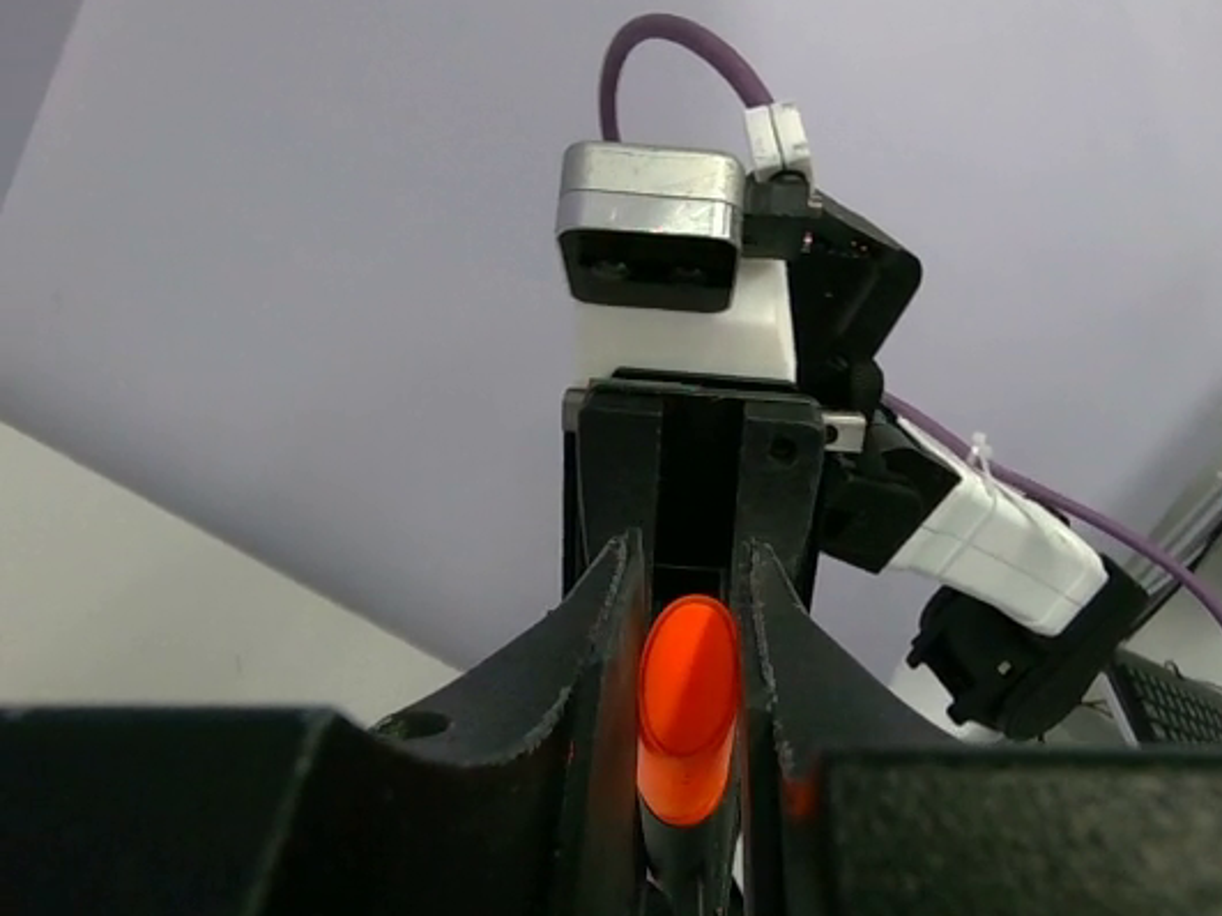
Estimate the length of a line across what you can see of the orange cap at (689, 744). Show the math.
Real span ~ 3.7 cm
Opposite edges: (689, 597), (689, 825)
Apparent span = 825 - 597 = 228 px
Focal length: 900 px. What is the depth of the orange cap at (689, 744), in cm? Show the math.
Depth = focal length * real span / apparent span = 900 * 3.7 / 228 = 14.6 cm
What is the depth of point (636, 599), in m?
0.119
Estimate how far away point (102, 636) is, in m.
0.642
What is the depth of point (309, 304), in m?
0.768
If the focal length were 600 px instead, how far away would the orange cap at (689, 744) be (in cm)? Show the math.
Depth = focal length * real span / apparent span = 600 * 3.7 / 228 = 9.7 cm
